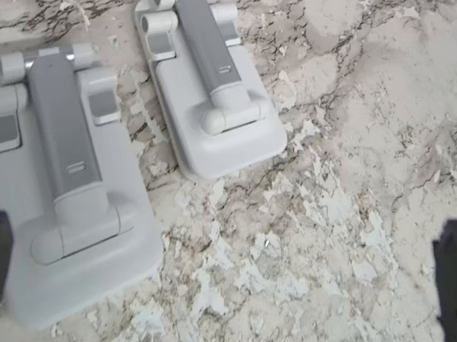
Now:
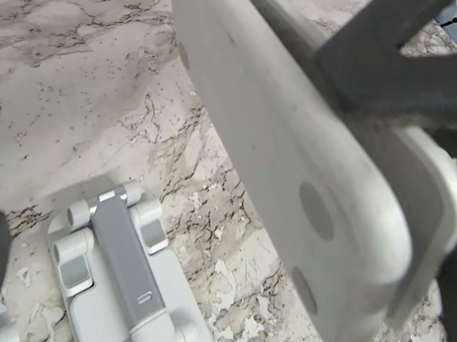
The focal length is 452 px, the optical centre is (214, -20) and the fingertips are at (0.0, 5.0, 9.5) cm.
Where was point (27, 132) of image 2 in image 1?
out of view
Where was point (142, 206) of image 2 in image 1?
[219, 6]
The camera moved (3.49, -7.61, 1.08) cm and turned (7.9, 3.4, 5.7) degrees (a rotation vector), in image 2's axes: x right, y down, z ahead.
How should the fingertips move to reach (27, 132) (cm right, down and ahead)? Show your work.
Match in image 1: out of view, so can't triangulate
Depth by eye ≈ 30.0 cm
Right of the camera ≈ -12.5 cm
Down from the camera ≈ 9.5 cm
Offset = (right, down, depth) - fingertips = (-12.5, 9.5, 30.0) - (0.0, 5.0, 9.5) = (-12.5, 4.5, 20.5) cm
Between the fingers? no
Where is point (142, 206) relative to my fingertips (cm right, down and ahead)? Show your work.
Match in image 1: (219, 6)
Lens distortion: small, but non-square pixels can throw off triangulation
Depth by eye ≈ 28.2 cm
Right of the camera ≈ -4.5 cm
Down from the camera ≈ 13.2 cm
Offset = (right, down, depth) - fingertips = (-4.5, 13.2, 28.2) - (0.0, 5.0, 9.5) = (-4.5, 8.2, 18.7) cm
Between the fingers? no
